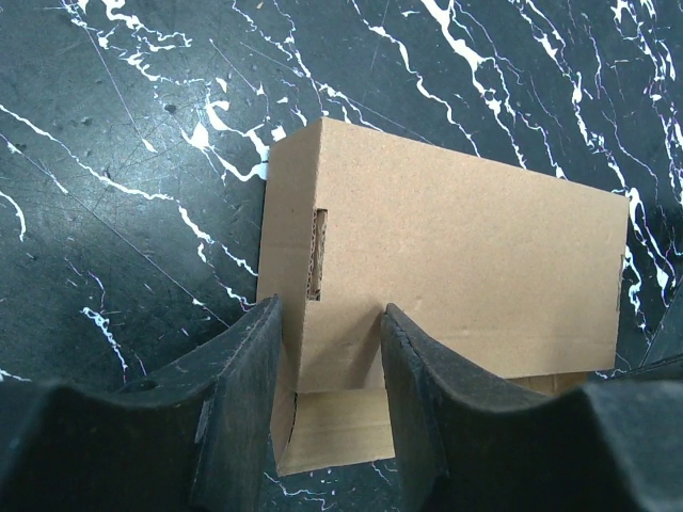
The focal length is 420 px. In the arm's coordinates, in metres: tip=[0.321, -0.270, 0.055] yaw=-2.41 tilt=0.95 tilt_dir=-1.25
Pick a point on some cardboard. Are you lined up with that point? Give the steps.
Cardboard: pixel (498, 255)
Going straight down, the gripper lands at: (328, 311)
Gap right in the image ≈ 0.073 m
Gap up in the image ≈ 0.019 m
Image right, in the arm's axes = (cos(yaw), sin(yaw)) = (cos(-2.41), sin(-2.41)) = (-0.744, -0.668)
Image up, in the arm's axes = (-sin(yaw), cos(yaw)) = (0.668, -0.744)
Move = gap right × image right + gap up × image up = 0.073 × (-0.744, -0.668) + 0.019 × (0.668, -0.744) = (-0.042, -0.063) m
Target = tip + move = (0.321, -0.270) + (-0.042, -0.063) = (0.279, -0.333) m
Distance to move = √((-0.042)² + (-0.063)²) = 0.076 m
Lined up (within 0.02 m)? 0.076 ≥ 0.02, so no
